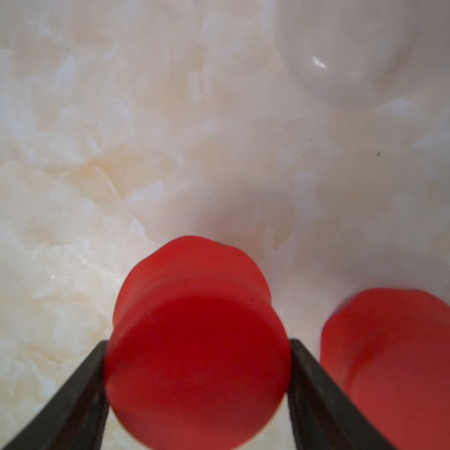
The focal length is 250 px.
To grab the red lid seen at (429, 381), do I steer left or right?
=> right
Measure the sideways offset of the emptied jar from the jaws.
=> right by 0.077 meters
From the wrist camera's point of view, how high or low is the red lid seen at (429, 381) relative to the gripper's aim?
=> down by 0.013 meters
